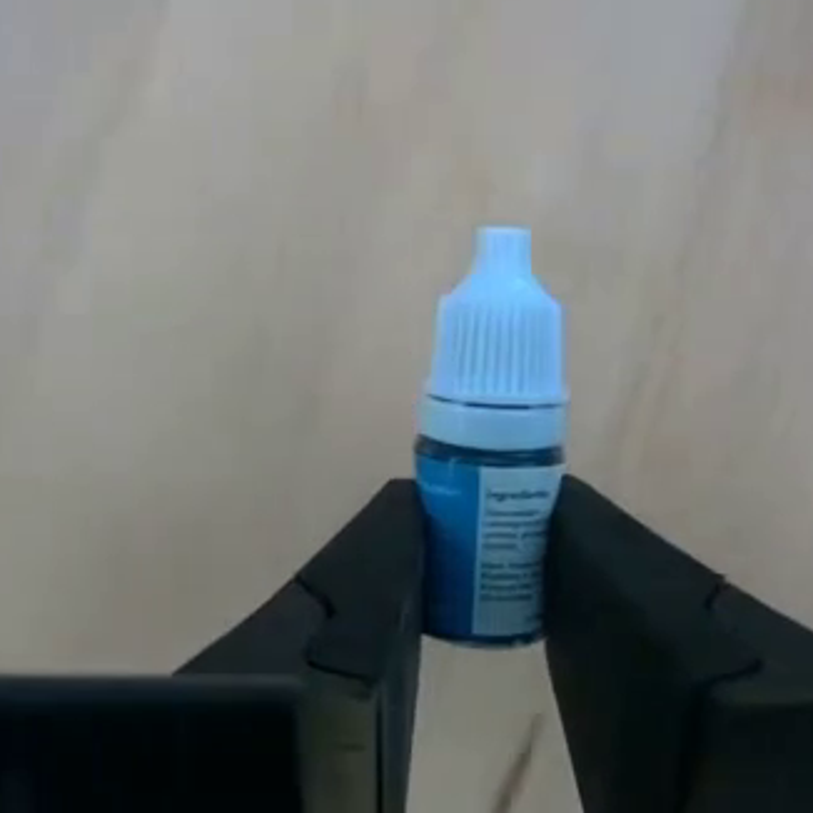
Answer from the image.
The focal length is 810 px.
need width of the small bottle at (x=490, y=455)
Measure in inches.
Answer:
0.6 in or so.
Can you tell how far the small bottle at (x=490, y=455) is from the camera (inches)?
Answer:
Approximately 3.6 in.
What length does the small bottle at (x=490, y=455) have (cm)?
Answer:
Best guess, 4.9 cm.
